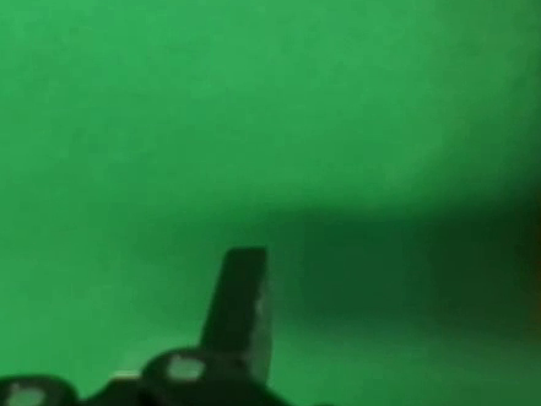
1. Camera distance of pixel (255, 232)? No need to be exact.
172 millimetres
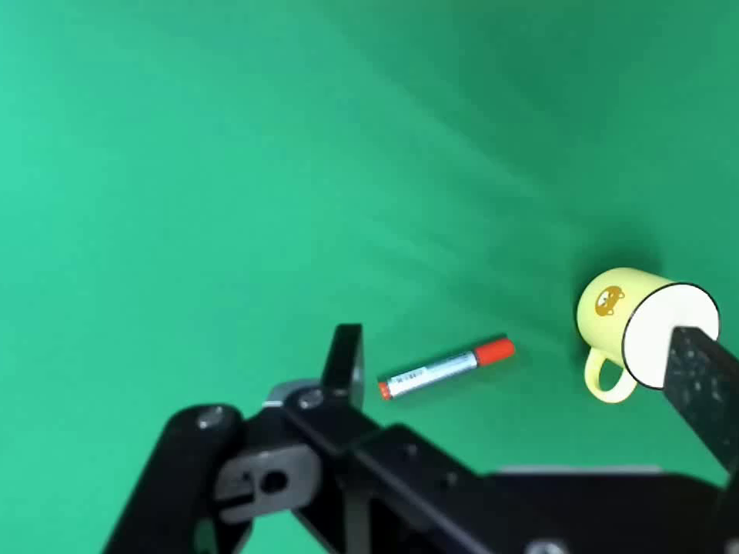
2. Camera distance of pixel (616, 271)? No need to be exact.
507 millimetres
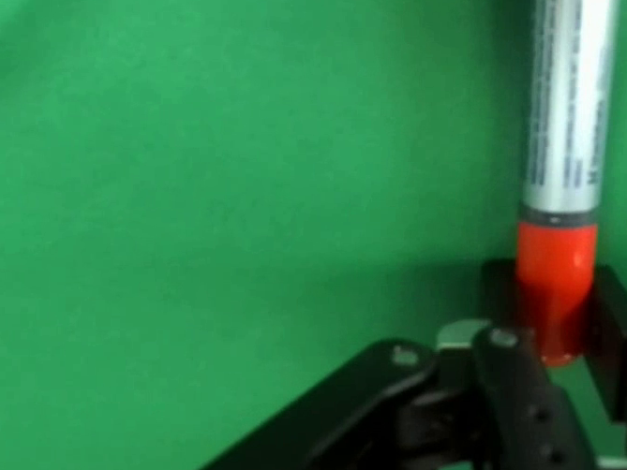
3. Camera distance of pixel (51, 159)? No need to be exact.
166 millimetres
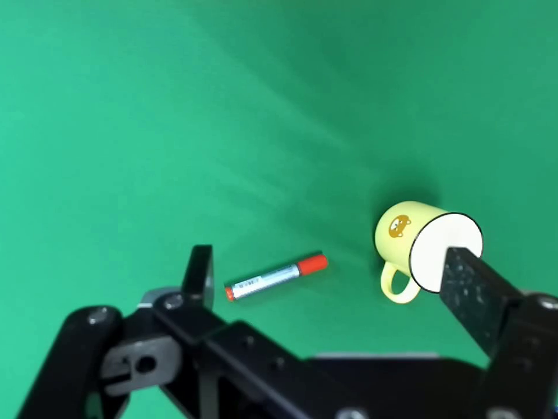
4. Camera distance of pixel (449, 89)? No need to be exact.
529 millimetres
